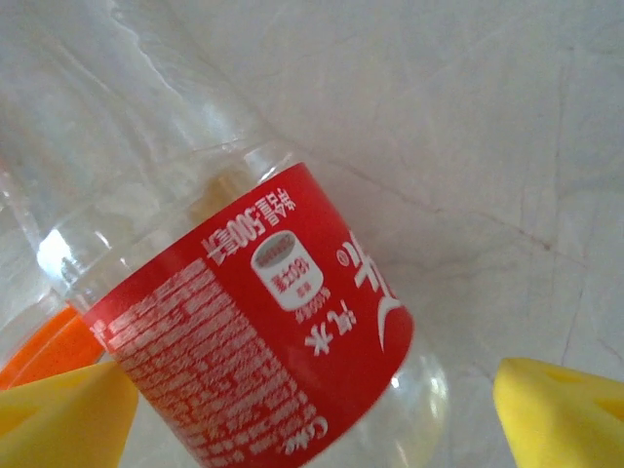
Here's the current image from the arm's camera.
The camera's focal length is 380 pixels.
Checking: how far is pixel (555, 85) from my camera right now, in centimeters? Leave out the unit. 11.1
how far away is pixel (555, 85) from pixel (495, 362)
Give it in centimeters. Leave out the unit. 8.8
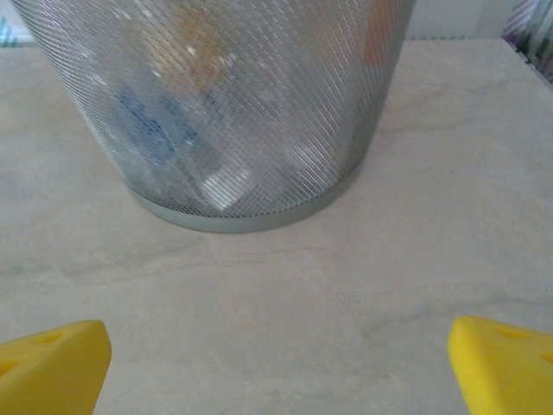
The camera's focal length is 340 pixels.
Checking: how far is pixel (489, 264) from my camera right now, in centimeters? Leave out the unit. 20.7
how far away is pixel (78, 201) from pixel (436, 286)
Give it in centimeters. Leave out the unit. 25.7
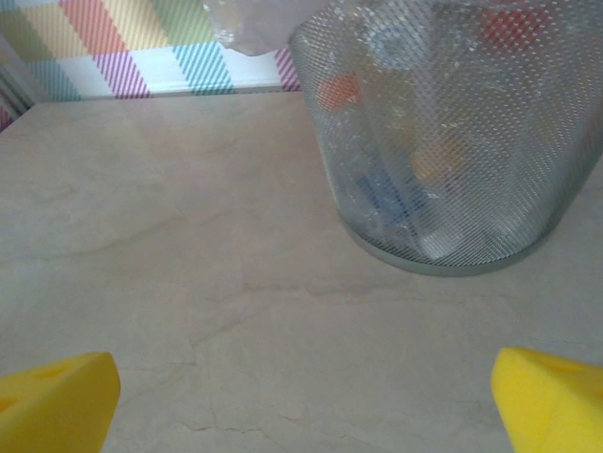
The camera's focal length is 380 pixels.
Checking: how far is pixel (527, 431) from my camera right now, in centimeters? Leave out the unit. 8.1
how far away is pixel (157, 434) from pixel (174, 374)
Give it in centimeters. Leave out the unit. 4.6
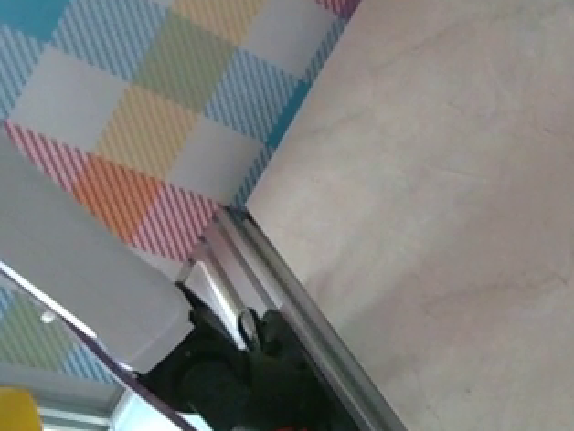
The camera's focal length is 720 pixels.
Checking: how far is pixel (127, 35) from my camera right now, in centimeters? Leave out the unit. 75.1
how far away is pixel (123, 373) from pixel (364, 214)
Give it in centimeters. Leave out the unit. 23.6
